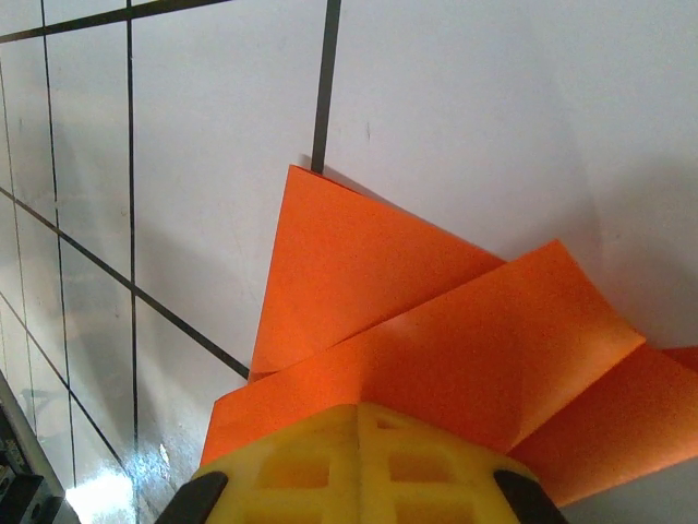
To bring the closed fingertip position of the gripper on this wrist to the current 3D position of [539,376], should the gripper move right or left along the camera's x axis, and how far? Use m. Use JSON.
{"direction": "right", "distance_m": 0.027}

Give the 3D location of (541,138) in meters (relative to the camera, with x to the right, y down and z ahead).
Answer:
(0.028, -0.019, 0.063)

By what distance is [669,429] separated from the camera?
57mm

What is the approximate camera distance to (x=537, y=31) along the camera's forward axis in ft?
0.202

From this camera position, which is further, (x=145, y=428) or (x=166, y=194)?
(x=145, y=428)

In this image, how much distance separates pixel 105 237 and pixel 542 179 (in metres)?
0.183

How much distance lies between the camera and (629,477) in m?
0.061

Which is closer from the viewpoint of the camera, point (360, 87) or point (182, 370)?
point (360, 87)

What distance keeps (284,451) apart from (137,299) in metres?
0.126

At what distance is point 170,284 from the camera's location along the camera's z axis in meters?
0.150

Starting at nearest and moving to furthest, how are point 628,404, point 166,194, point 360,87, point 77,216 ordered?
1. point 628,404
2. point 360,87
3. point 166,194
4. point 77,216

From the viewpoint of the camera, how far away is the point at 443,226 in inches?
2.99

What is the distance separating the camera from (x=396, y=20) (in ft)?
0.252

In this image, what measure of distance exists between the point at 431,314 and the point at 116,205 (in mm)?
151

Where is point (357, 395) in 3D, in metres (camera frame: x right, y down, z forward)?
(0.002, 0.027, 0.089)

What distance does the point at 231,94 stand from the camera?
0.369 feet

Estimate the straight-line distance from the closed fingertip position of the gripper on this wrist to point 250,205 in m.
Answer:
0.061

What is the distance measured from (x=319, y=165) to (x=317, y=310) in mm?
32

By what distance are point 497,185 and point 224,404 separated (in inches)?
3.85

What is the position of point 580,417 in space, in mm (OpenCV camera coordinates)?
(34, 22, 63)

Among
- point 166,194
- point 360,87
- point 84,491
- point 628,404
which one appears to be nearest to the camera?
point 628,404

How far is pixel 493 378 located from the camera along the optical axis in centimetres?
6.9

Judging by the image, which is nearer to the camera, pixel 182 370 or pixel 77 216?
pixel 182 370

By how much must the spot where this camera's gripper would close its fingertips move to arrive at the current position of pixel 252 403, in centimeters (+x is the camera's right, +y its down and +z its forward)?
(-2.8, 0.2, 2.1)

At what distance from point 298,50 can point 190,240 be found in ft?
0.229

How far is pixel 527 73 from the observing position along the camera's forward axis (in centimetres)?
6.3

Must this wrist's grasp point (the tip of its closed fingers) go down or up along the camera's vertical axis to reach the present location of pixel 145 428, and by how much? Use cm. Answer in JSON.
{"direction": "down", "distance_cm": 3.5}
